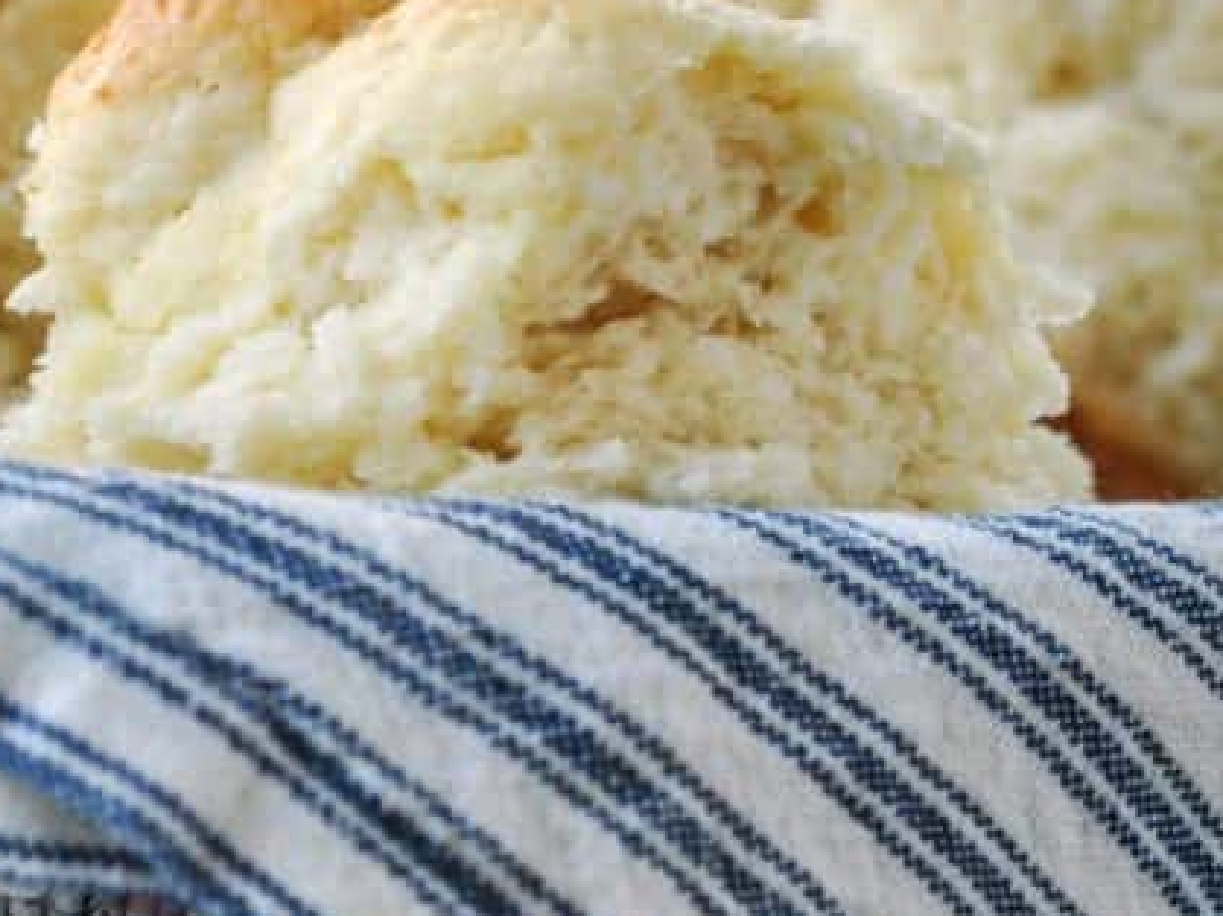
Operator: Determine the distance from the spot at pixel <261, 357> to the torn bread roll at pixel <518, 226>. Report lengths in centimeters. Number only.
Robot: 2.1
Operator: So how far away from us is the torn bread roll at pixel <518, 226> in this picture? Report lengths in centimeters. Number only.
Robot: 37.6
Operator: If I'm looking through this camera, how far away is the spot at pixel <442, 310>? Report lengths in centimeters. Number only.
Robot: 37.7
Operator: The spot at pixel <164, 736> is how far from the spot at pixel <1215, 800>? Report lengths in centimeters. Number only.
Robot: 7.3
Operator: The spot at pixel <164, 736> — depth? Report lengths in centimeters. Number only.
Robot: 35.8
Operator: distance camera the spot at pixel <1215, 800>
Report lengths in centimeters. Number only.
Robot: 37.9
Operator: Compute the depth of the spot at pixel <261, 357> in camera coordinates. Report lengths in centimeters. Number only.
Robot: 38.4
